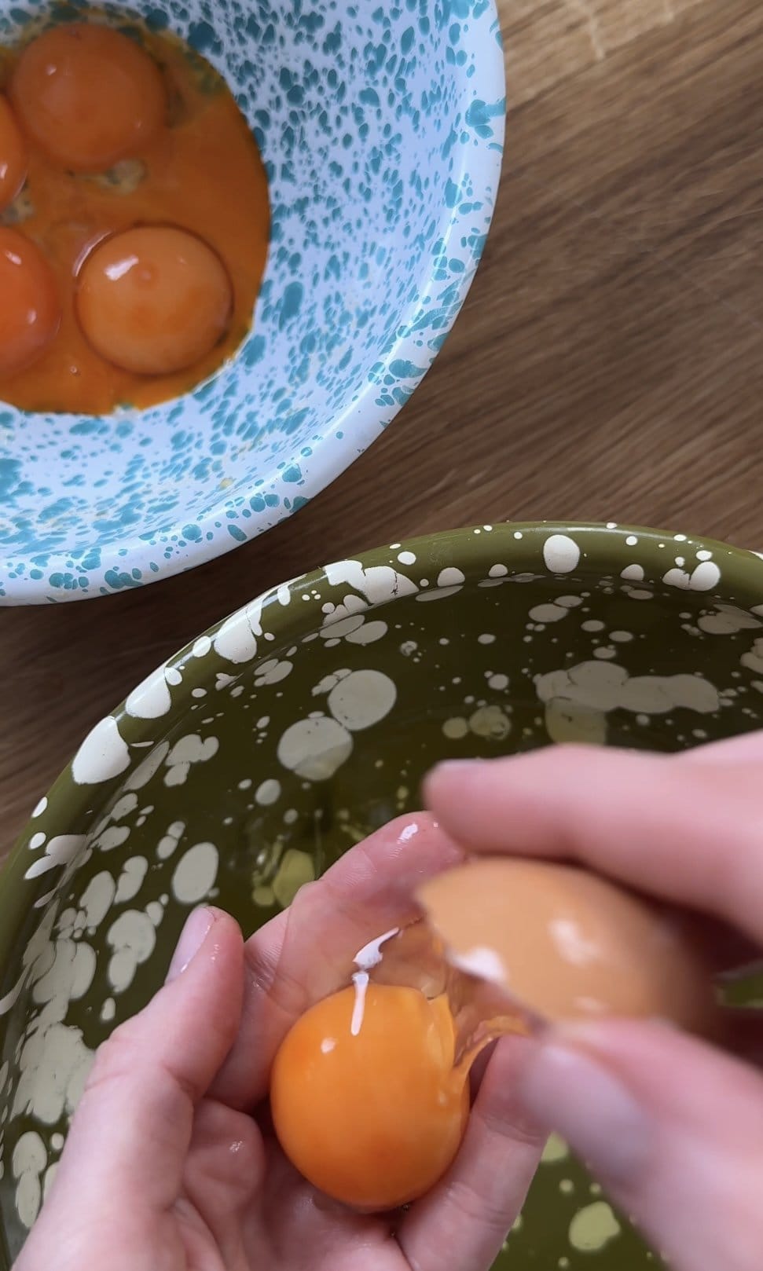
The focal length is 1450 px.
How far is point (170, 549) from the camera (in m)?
0.261
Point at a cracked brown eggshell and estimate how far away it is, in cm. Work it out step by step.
Location: (570, 943)
Opposite edges: (420, 890), (713, 994)
Apparent size = √((713 - 420)² + (994 - 890)²) = 311 px
Real size ≈ 4.1 cm
Distance from the camera = focal length × real size / apparent size = 1450 × 4.1 / 311 = 19.1 cm
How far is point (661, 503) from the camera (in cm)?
32.2
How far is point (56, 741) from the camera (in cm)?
32.0
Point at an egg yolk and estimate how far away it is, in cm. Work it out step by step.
Location: (370, 1096)
Opposite edges: (365, 1210), (375, 984)
Apparent size = √((375 - 365)² + (1210 - 984)²) = 226 px
Real size ≈ 4.3 cm
Distance from the camera = focal length × real size / apparent size = 1450 × 4.3 / 226 = 27.6 cm
